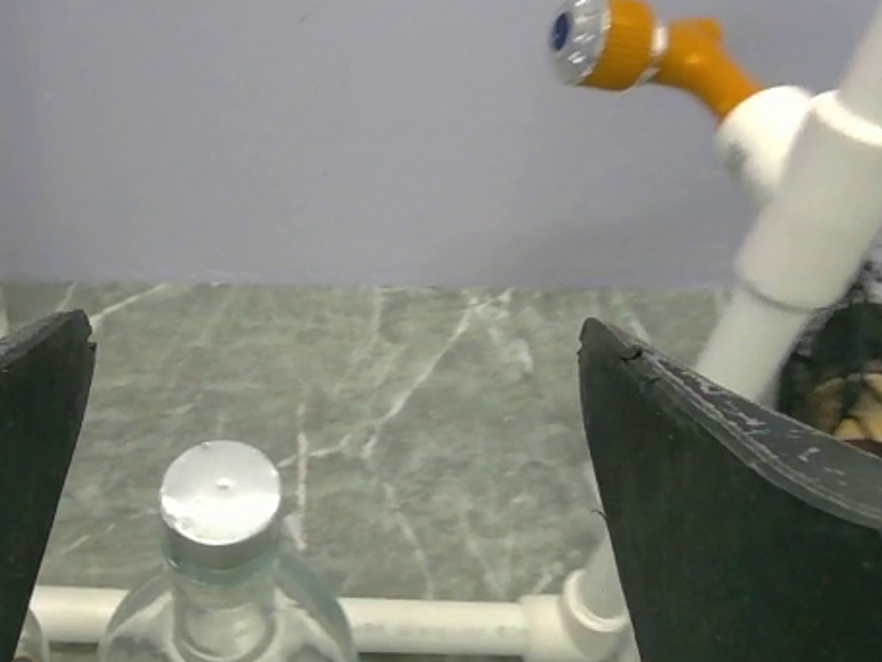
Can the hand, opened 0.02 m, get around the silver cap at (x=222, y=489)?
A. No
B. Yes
A. No
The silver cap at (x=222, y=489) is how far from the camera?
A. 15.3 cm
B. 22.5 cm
B. 22.5 cm
